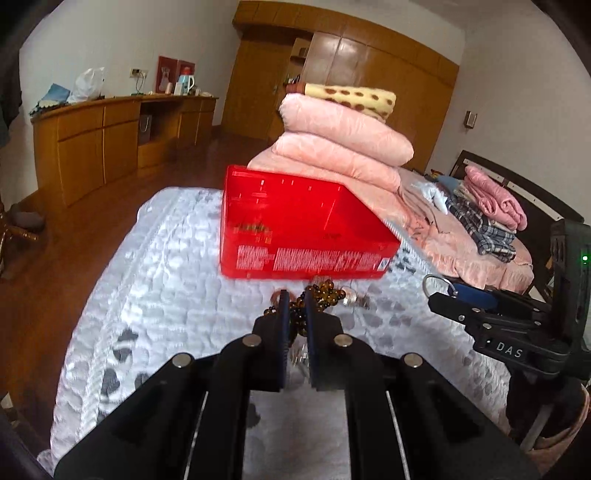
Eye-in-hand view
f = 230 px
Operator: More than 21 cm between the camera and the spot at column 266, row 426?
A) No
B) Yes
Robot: A
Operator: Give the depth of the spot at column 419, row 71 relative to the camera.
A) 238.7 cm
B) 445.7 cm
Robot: A
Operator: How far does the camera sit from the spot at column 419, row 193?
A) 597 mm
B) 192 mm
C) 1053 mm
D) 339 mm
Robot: C
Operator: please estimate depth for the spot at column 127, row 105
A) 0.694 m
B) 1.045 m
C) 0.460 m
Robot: B
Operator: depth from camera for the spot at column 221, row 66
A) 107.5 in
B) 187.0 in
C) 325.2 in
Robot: A
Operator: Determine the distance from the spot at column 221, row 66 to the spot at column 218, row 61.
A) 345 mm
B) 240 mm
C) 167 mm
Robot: C
